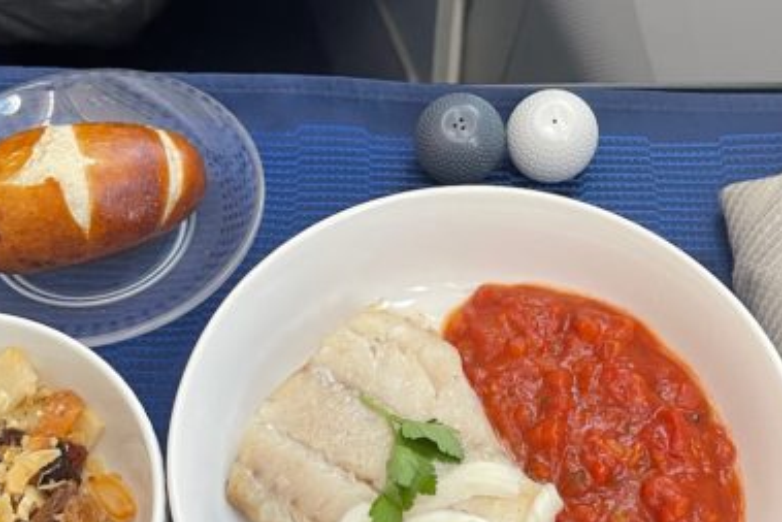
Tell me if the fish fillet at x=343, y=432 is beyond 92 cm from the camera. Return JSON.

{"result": false}

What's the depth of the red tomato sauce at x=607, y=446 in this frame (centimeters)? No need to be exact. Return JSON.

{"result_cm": 39}

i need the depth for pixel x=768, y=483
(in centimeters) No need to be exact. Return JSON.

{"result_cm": 39}

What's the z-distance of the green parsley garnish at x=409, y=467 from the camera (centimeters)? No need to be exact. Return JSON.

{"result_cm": 38}

